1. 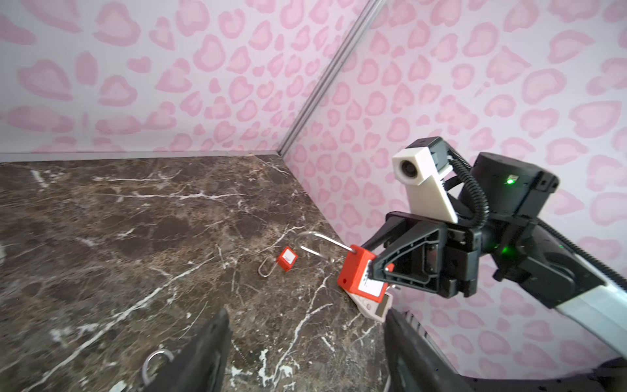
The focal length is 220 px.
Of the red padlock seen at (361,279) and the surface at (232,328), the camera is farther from the surface at (232,328).
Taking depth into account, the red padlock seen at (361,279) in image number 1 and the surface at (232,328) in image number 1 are 30.8 cm apart.
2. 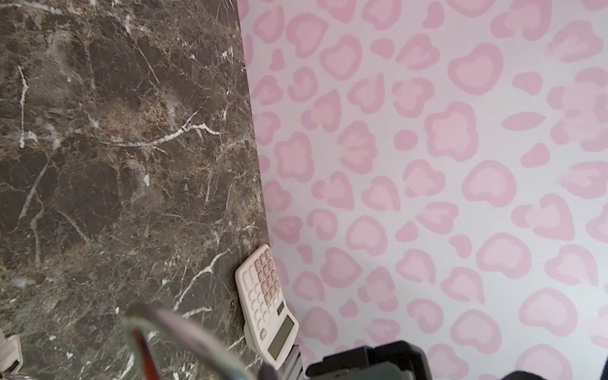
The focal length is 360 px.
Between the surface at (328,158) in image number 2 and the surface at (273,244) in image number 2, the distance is 19.7 cm.
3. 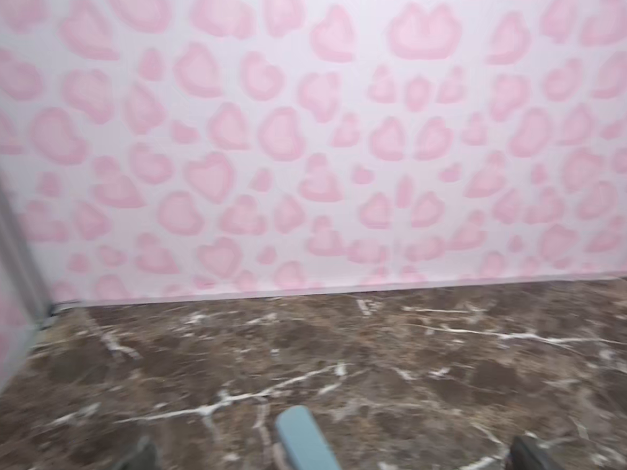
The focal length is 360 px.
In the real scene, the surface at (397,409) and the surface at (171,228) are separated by 41.7 cm, point to point.
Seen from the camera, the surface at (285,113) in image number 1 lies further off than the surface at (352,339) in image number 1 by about 24.8 cm.
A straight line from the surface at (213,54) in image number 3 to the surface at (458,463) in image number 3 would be 54.3 cm long.
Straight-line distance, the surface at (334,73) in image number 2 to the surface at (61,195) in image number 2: 50.4 cm.
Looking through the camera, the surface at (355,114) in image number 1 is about 75.0 cm away.
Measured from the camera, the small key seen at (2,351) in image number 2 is 20.1 cm away.
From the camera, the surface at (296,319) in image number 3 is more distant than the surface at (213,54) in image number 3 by 7.7 cm.
